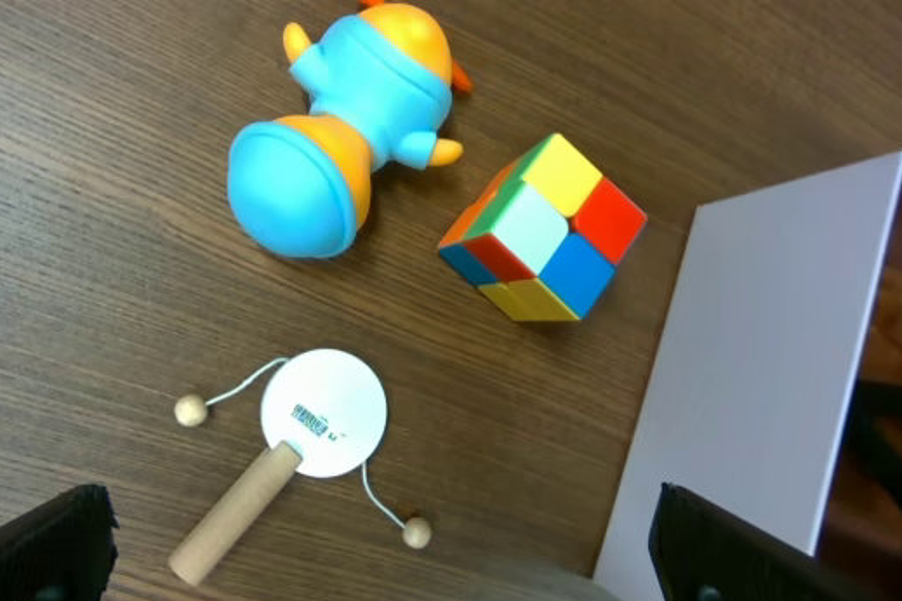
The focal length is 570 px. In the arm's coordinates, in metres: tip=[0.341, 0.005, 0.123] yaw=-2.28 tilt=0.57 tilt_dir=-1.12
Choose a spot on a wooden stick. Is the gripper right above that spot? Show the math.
Wooden stick: at (197, 556)
Going straight down, the gripper lands at: (298, 420)
Error right in the picture ≈ -0.035 m
Error up in the picture ≈ -0.046 m
Picture right, in the arm's axes = (cos(yaw), sin(yaw)) = (cos(-2.28), sin(-2.28)) = (-0.651, -0.759)
Picture up, in the arm's axes = (-sin(yaw), cos(yaw)) = (0.759, -0.651)
Move = error right × picture right + error up × picture up = -0.035 × (-0.651, -0.759) + (-0.046) × (0.759, -0.651) = (-0.012, 0.057) m
Target = tip + move = (0.341, 0.005) + (-0.012, 0.057) = (0.329, 0.062) m
Length of the move = √((-0.012)² + 0.057²) = 0.058 m
Lined up (within 0.02 m)? 0.058 ≥ 0.02, so no
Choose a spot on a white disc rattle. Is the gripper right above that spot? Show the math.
White disc rattle: at (324, 405)
Going straight down, the gripper lands at: (298, 420)
Error right in the picture ≈ 0.010 m
Error up in the picture ≈ 0.006 m
Picture right, in the arm's axes = (cos(yaw), sin(yaw)) = (cos(-2.28), sin(-2.28)) = (-0.651, -0.759)
Picture up, in the arm's axes = (-sin(yaw), cos(yaw)) = (0.759, -0.651)
Move = error right × picture right + error up × picture up = 0.010 × (-0.651, -0.759) + 0.006 × (0.759, -0.651) = (-0.002, -0.011) m
Target = tip + move = (0.341, 0.005) + (-0.002, -0.011) = (0.339, -0.006) m
Length of the move = √((-0.002)² + (-0.011)²) = 0.011 m
Lined up (within 0.02 m)? 0.011 < 0.02, so yes
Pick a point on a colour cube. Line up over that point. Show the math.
Colour cube: at (536, 244)
Going straight down, the gripper lands at: (298, 420)
Error right in the picture ≈ 0.079 m
Error up in the picture ≈ 0.066 m
Picture right, in the arm's axes = (cos(yaw), sin(yaw)) = (cos(-2.28), sin(-2.28)) = (-0.651, -0.759)
Picture up, in the arm's axes = (-sin(yaw), cos(yaw)) = (0.759, -0.651)
Move = error right × picture right + error up × picture up = 0.079 × (-0.651, -0.759) + 0.066 × (0.759, -0.651) = (-0.001, -0.103) m
Target = tip + move = (0.341, 0.005) + (-0.001, -0.103) = (0.340, -0.098) m
Length of the move = √((-0.001)² + (-0.103)²) = 0.103 m
Already lined up (within 0.02 m)? 0.103 ≥ 0.02, so no
